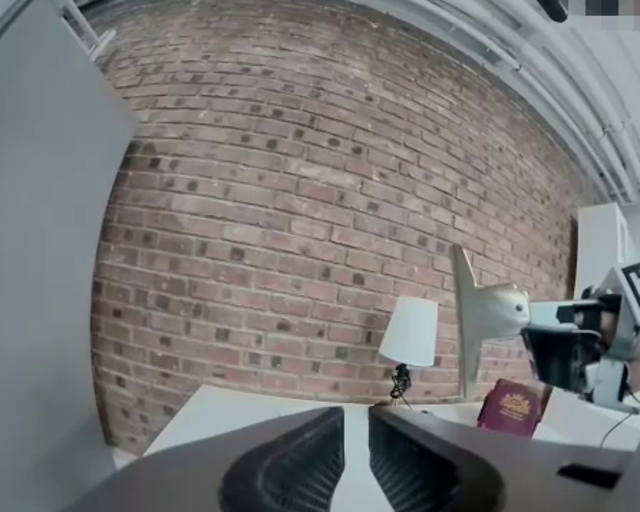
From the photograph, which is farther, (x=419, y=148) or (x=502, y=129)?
(x=502, y=129)

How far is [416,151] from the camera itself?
0.73m

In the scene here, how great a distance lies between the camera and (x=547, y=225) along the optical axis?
807 millimetres

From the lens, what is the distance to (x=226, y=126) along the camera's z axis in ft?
2.15

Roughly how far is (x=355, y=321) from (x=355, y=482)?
1.420 ft

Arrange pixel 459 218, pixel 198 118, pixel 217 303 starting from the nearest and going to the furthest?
1. pixel 217 303
2. pixel 198 118
3. pixel 459 218

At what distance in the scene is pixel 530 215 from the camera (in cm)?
78.8

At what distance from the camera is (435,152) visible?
73.7 cm

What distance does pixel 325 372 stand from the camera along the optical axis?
0.61m

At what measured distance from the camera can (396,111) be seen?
2.412 feet

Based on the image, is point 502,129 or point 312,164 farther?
point 502,129

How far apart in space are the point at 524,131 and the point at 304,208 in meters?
1.33

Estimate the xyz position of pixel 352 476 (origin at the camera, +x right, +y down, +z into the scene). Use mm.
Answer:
(48, 425, 283)

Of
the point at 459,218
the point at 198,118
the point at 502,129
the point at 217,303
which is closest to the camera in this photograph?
the point at 217,303

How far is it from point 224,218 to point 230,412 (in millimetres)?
532

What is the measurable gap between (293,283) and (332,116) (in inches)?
22.47

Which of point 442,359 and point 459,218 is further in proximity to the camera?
point 459,218

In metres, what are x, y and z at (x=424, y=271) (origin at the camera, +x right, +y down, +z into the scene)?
(0.353, 0.046, 0.681)

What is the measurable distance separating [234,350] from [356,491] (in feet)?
1.59

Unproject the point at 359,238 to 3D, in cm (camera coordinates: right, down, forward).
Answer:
(12.1, -5.5, 66.5)

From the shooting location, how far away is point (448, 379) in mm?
651

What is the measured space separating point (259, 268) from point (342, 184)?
360 mm

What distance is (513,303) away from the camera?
6.13 inches
